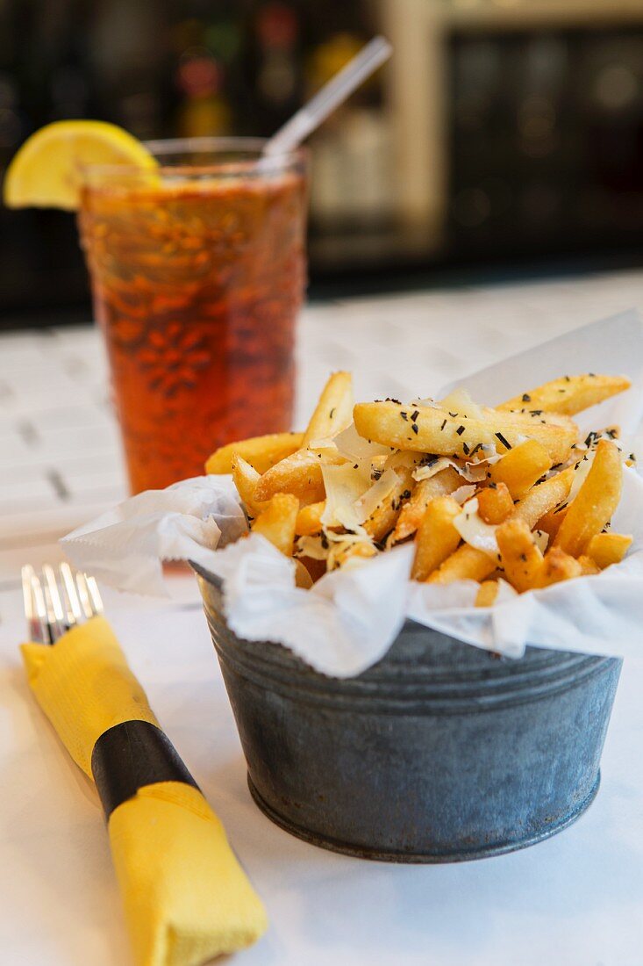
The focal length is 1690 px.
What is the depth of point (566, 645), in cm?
46.0
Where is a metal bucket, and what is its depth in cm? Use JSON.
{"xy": [417, 742], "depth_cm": 47.7}
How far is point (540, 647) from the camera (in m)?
0.462
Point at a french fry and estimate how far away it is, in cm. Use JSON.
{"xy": [460, 428], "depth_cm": 50.4}
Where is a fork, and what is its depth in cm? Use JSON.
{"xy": [58, 601], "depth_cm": 63.7}
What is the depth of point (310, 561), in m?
0.499
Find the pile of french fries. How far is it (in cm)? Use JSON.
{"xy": [440, 485], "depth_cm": 50.6}
